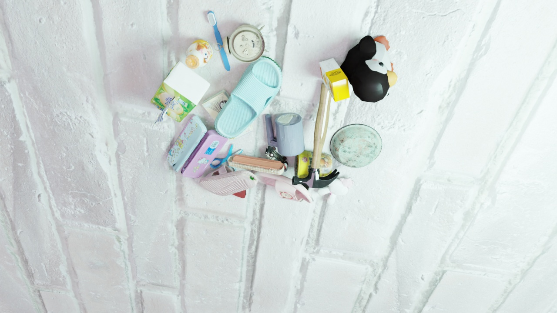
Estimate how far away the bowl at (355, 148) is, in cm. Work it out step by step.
Edges: (329, 145), (382, 145)
Real size ≈ 16.0 cm
Size in pixels = 382 − 329 = 53 px
Focal length ≈ 400 px
Depth = focal length × real size / size in pixels = 400 × 16.0 / 53 = 120.8 cm
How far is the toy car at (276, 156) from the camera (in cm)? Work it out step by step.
Edges: (265, 149), (288, 163)
Real size ≈ 8.5 cm
Size in pixels = √((288 − 265)² + (163 − 149)²) = 27 px
Depth = focal length × real size / size in pixels = 400 × 8.5 / 27 = 125.9 cm
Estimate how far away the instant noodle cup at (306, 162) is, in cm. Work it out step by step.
Edges: (294, 164), (332, 164)
Real size ≈ 11.8 cm
Size in pixels = 332 − 294 = 38 px
Depth = focal length × real size / size in pixels = 400 × 11.8 / 38 = 124.2 cm
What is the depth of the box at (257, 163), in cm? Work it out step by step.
Edges: (227, 159), (286, 169)
Real size ≈ 18.4 cm
Size in pixels = √((286 − 227)² + (169 − 159)²) = 60 px
Depth = focal length × real size / size in pixels = 400 × 18.4 / 60 = 122.7 cm
